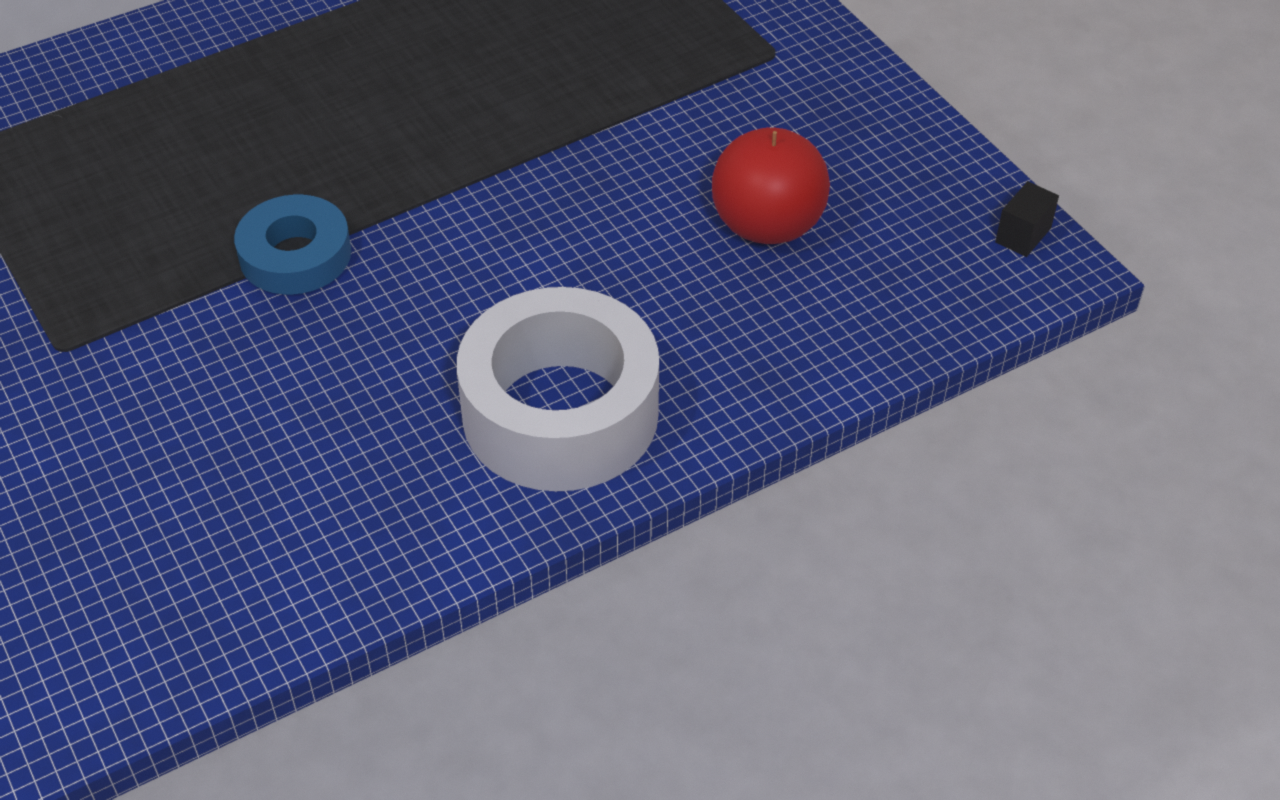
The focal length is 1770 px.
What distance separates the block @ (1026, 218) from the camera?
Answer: About 111.7 cm
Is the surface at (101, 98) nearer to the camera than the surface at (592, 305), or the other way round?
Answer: The surface at (592, 305)
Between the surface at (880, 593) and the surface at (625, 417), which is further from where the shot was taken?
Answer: The surface at (880, 593)
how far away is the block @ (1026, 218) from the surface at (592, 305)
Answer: About 28.8 cm
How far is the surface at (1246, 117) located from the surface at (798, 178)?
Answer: About 148.1 cm
